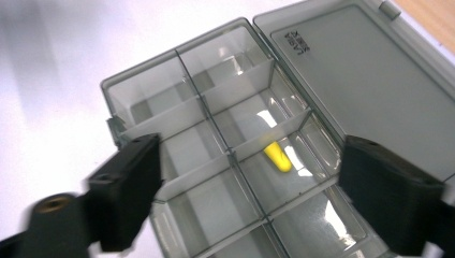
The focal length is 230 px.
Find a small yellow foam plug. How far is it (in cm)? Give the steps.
Position in the image: (274, 152)
Opposite edges: (269, 145), (289, 170)
Size in the image = sqrt((289 - 269)^2 + (170 - 145)^2) = 32 px
Real size: about 2.4 cm
Depth = focal length * real size / size in the image = 230 * 2.4 / 32 = 17.2 cm
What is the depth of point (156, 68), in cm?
19.0
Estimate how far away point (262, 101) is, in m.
0.210
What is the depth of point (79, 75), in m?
0.239
